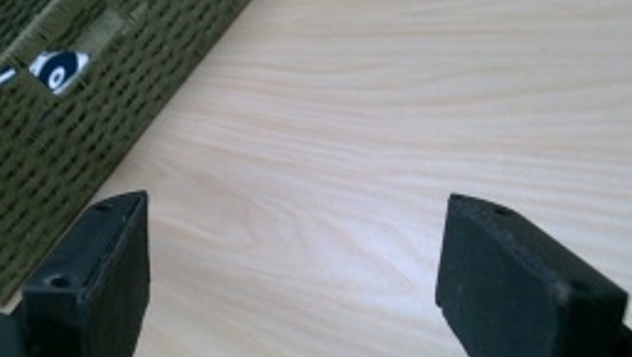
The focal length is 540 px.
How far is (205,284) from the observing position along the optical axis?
30.1 cm

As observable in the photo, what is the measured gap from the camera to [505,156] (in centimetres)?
27.1

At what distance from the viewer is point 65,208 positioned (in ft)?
1.273

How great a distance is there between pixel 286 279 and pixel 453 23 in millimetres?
191

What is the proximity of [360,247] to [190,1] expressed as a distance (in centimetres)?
28.1

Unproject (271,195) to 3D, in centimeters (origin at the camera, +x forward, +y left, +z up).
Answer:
(32.2, 2.7, -1.0)

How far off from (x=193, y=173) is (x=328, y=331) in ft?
0.551

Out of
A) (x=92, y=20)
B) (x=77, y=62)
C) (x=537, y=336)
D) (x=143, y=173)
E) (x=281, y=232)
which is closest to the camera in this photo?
(x=537, y=336)

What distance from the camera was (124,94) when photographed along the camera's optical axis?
1.348ft

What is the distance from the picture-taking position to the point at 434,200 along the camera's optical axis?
0.891 ft

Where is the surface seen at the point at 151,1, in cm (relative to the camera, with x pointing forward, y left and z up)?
(41.6, 13.2, 14.2)

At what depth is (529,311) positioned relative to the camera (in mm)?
76

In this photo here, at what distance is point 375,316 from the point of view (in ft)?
0.807

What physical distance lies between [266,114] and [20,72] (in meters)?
0.174

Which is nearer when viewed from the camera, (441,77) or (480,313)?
(480,313)

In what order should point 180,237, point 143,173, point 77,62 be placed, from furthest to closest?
point 77,62, point 143,173, point 180,237

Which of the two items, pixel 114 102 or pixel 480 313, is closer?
pixel 480 313

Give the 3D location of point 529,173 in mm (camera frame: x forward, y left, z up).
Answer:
(259, -96, 2)

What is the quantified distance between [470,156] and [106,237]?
227mm

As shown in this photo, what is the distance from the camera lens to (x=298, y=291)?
10.70 inches

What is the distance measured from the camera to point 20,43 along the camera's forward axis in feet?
1.136

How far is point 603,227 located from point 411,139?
4.11 inches

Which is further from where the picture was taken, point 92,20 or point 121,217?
point 92,20
